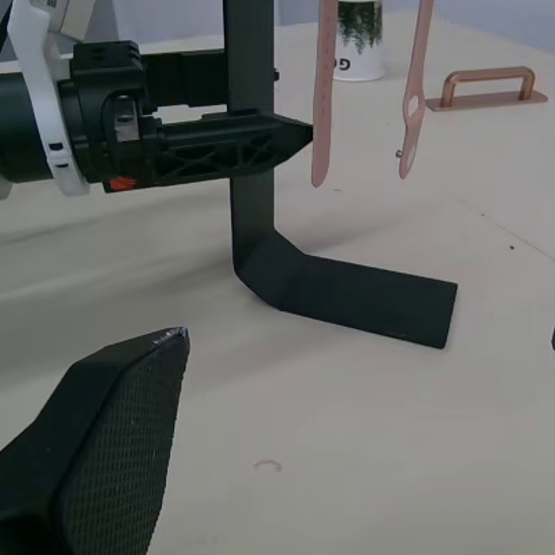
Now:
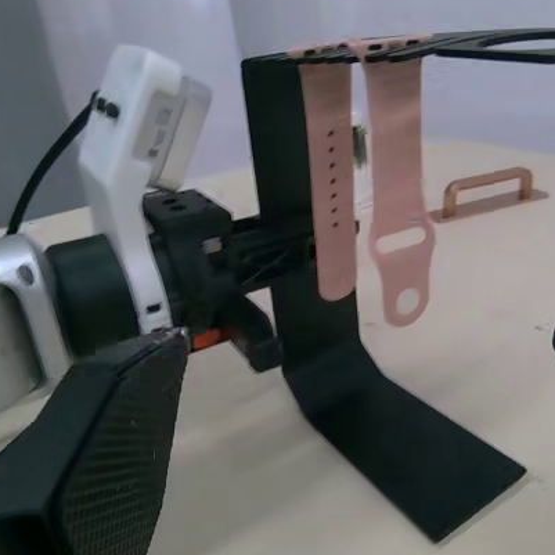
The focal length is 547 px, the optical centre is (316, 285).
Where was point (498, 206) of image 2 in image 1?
[495, 104]
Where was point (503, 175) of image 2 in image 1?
[507, 72]
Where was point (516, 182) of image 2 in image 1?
[519, 81]
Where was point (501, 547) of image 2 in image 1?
[389, 361]
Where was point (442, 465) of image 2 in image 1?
[363, 302]
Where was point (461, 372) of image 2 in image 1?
[405, 239]
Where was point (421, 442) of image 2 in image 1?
[352, 284]
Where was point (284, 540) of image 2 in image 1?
[228, 335]
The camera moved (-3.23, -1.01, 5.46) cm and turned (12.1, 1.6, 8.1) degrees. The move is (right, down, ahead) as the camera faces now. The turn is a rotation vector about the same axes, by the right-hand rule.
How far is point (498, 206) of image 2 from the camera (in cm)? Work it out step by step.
Same point in image 1: (495, 104)
Lens distortion: small
With the camera's turn undone = (495, 104) rotated by (-12.1, -1.6, -8.1) degrees = (452, 205)
Shift in x = 452 − 498 = -46 px
Pixels from centre = 452 − 316 = 136 px
Depth = (focal length × move right − pixels from centre × move ahead) / shift = (547 × (-3.23) − 136 × 5.46) / (-46) = (-1766.81 − 742.56) / (-46) = -2509.37 / (-46) = 54.6 cm
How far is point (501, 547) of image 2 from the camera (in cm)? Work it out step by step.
Same point in image 1: (389, 361)
Lens distortion: small
With the camera's turn undone = (389, 361) rotated by (-12.1, -1.6, -8.1) degrees = (396, 472)
Shift in x = 396 − 501 = -105 px
Pixels from centre = 396 − 316 = 80 px
Depth = (focal length × move right − pixels from centre × move ahead) / shift = (547 × (-3.23) − 80 × 5.46) / (-105) = (-1766.81 − 436.8) / (-105) = -2203.61 / (-105) = 21.0 cm
